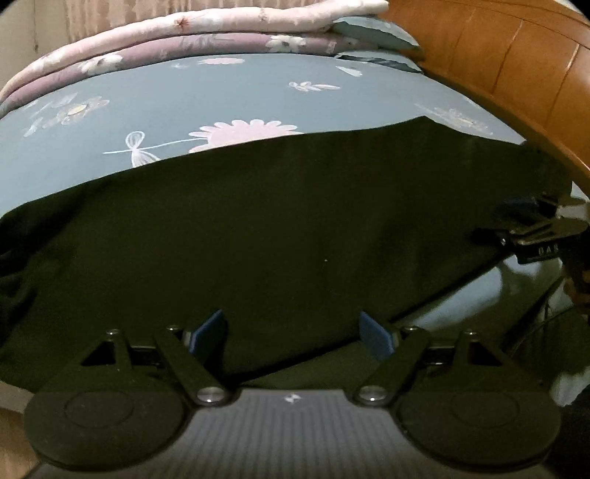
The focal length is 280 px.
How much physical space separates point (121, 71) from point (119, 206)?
89.3 centimetres

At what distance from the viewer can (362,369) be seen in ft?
0.486

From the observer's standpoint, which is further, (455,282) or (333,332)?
(455,282)

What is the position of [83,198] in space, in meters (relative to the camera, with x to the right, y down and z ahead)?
(-0.193, -0.047, 0.197)

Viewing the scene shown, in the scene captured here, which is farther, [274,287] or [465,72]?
[465,72]

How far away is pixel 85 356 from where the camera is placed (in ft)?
0.213

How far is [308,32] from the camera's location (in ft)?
2.881

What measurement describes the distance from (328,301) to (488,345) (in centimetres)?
11.2

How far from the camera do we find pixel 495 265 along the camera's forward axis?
213mm

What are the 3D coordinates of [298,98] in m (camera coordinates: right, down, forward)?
(0.013, -0.277, 0.451)

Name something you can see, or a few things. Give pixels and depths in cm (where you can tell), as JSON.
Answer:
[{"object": "wooden headboard", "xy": [516, 73]}, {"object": "blue-grey flowered bed sheet", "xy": [221, 96], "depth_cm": 43.6}]

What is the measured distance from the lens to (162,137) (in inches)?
12.24

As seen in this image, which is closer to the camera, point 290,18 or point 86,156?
point 86,156

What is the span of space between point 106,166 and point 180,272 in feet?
0.660

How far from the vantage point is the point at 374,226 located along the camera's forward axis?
0.220m

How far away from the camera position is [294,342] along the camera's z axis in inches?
6.01

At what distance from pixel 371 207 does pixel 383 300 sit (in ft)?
0.305

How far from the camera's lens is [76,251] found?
17.2cm
